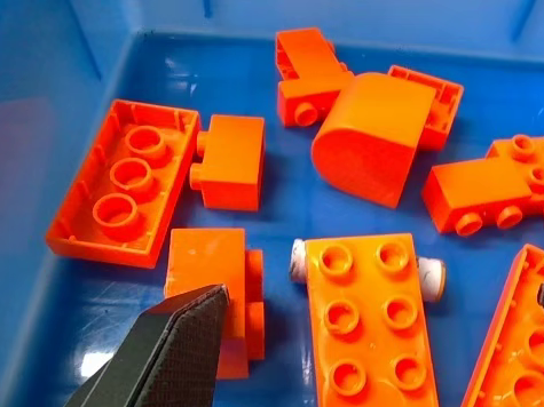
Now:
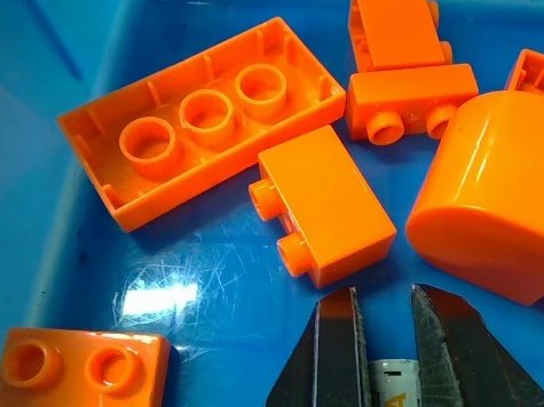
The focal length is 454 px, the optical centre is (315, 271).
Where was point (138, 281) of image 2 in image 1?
moved
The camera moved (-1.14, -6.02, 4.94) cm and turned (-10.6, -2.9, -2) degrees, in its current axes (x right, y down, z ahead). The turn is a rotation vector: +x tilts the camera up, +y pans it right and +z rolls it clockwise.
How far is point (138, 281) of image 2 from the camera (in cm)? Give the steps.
Match in image 1: it moved, so can't triangulate
Estimated depth ~ 10.5 cm
